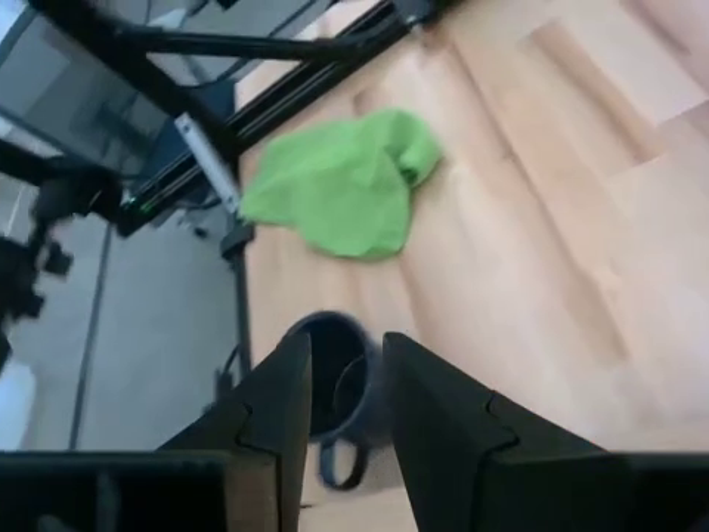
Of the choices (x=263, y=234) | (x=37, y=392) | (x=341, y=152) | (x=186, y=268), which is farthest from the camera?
(x=37, y=392)

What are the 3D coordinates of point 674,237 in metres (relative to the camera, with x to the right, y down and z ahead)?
(0.224, -0.020, 0.357)

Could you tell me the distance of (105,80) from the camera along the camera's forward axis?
5.849ft

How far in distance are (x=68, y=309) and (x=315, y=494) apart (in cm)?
285.4

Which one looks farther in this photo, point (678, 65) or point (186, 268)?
point (186, 268)

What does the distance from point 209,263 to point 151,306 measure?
1.317 ft

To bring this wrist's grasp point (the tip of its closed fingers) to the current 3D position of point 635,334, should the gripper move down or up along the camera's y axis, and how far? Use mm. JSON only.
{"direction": "down", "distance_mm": 27}

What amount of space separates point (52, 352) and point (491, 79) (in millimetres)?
2891

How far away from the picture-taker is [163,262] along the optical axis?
91.91 inches

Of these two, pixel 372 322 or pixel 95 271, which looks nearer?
pixel 372 322

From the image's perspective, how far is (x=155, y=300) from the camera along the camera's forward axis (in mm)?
2227

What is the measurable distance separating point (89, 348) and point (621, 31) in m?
2.606

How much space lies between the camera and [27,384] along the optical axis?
2530 millimetres

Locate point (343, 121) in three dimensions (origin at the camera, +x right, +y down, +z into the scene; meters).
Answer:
(-0.015, -0.171, 0.570)

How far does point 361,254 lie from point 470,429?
1.396 ft

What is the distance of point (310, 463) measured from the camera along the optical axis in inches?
16.85

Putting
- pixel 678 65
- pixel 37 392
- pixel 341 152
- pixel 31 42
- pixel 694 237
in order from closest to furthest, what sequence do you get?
pixel 694 237 → pixel 678 65 → pixel 341 152 → pixel 31 42 → pixel 37 392

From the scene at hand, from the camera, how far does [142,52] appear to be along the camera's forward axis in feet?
1.860

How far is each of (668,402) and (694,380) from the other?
0.021 metres

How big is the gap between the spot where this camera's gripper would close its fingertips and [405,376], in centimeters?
2.1

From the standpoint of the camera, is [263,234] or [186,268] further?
[186,268]

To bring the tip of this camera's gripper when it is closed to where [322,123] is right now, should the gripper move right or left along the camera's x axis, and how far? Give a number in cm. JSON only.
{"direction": "left", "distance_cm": 4.3}

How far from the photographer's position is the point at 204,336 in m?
1.908

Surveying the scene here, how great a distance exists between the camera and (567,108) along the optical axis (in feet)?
1.477

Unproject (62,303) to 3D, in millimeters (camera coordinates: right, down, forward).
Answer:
(-1801, 232, 2779)

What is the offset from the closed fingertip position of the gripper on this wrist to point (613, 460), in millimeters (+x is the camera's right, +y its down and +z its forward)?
(22, -3, -67)

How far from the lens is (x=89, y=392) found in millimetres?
2202
